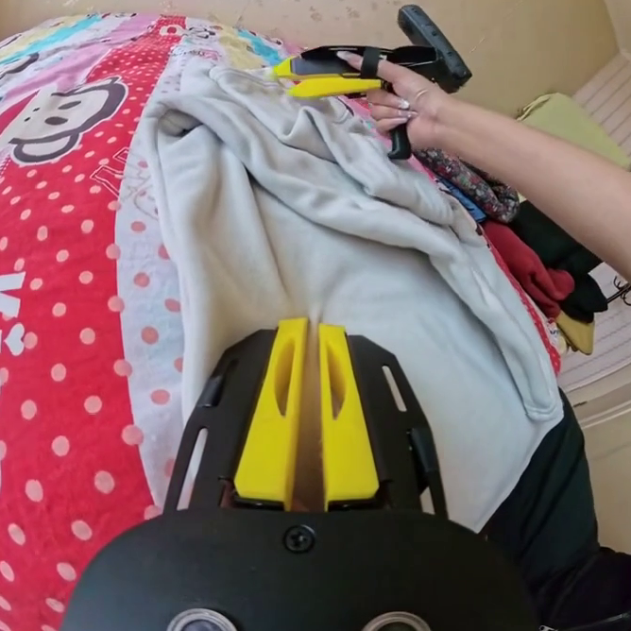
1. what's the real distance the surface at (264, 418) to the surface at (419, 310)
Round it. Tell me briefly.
I get 6 in.
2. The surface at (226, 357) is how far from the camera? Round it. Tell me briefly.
It's about 4 in away.
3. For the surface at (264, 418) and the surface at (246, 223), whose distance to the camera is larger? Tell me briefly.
The surface at (246, 223) is the more distant one.
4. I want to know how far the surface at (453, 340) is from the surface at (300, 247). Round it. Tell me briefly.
Estimated: 6 in.
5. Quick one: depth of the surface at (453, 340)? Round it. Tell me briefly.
That's 8 in.
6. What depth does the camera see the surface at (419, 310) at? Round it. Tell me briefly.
8 in.
